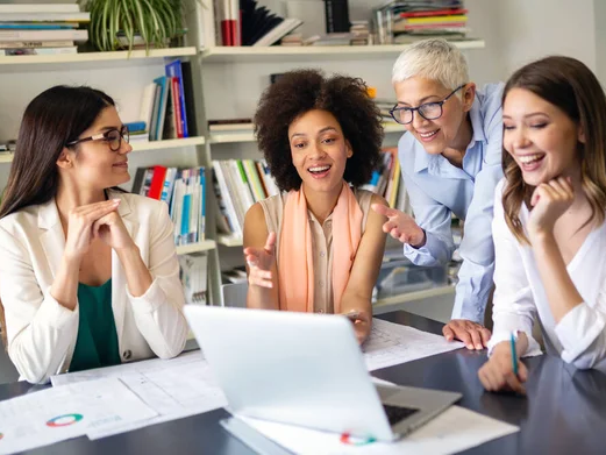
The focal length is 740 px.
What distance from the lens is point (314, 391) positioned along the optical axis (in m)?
1.16

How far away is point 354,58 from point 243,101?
61 centimetres

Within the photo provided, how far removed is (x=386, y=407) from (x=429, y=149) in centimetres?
106

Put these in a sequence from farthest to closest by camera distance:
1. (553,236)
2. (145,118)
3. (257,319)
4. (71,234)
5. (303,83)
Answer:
(145,118) > (303,83) > (71,234) > (553,236) > (257,319)

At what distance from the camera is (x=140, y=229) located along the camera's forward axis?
1.99 metres

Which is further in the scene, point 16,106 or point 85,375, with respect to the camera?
point 16,106

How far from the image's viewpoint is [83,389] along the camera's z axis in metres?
1.54

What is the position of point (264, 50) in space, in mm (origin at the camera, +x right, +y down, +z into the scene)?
(-161, -741, 3103)

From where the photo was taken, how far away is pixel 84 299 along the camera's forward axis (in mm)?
1929

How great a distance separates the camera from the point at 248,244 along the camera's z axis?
7.31ft

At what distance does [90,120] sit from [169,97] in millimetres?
1162

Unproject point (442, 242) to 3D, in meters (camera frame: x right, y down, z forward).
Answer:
(0.43, 0.05, 2.27)

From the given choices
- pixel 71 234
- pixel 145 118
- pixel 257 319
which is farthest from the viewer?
pixel 145 118

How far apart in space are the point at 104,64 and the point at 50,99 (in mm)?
1241

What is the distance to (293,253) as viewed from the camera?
2188mm

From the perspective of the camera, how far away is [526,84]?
1.59m

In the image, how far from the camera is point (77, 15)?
2880mm

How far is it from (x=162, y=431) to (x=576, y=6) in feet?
10.1

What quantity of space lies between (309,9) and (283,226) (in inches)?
64.0

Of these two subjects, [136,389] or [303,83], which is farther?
[303,83]

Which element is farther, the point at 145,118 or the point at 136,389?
the point at 145,118

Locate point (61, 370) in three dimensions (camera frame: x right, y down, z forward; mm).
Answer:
(-583, 345, 1794)

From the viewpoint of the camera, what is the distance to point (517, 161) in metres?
1.63
